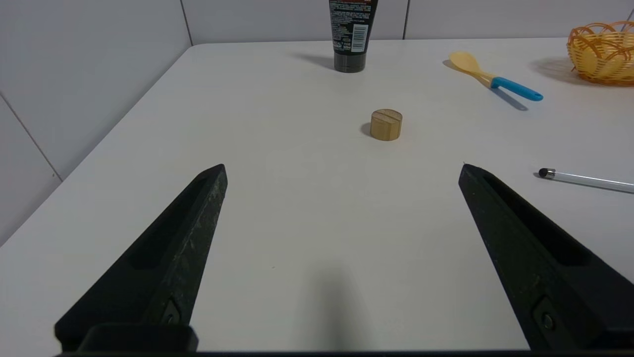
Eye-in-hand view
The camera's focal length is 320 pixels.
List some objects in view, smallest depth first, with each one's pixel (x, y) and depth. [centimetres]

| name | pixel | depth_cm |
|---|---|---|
| silver stylus pen | [550, 173] | 27.9 |
| wooden cylinder block | [385, 124] | 32.5 |
| yellow spoon blue handle | [525, 92] | 37.7 |
| yellow wicker basket | [600, 53] | 40.2 |
| black plastic tube | [351, 21] | 43.4 |

